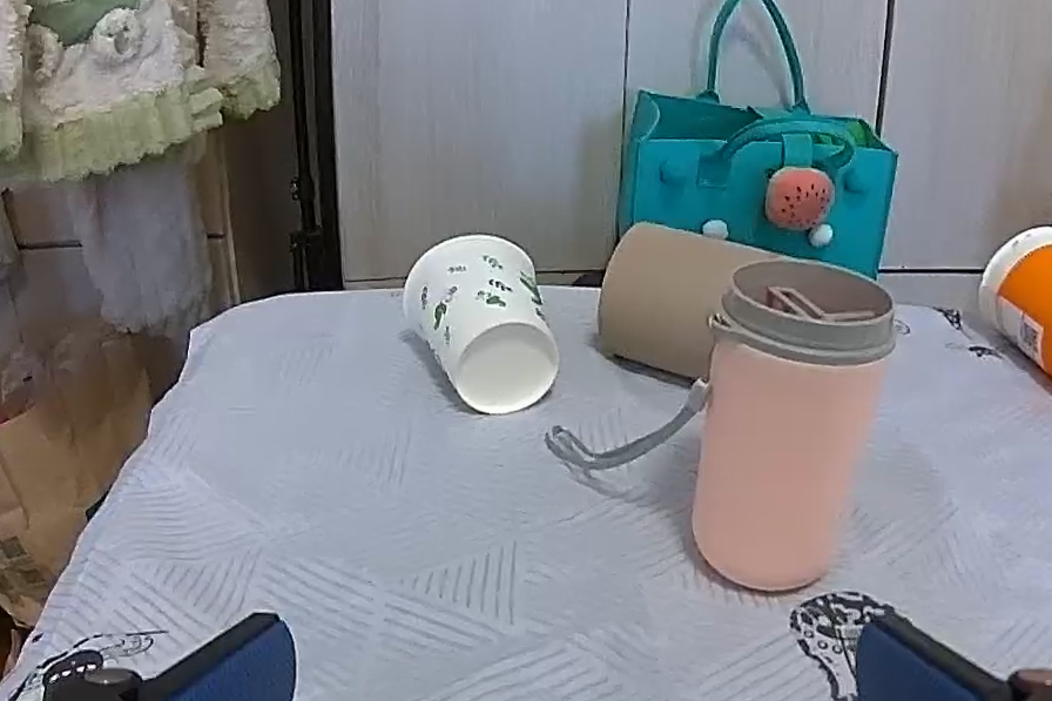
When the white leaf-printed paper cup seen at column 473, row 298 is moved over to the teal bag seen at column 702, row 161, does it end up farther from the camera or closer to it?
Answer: farther
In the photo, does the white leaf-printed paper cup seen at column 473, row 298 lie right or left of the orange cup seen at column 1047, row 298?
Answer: left
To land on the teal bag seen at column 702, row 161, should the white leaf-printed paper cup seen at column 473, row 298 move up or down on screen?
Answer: up
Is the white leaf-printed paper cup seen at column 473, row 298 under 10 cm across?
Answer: Yep.
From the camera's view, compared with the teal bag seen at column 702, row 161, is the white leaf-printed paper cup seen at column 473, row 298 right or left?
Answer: left
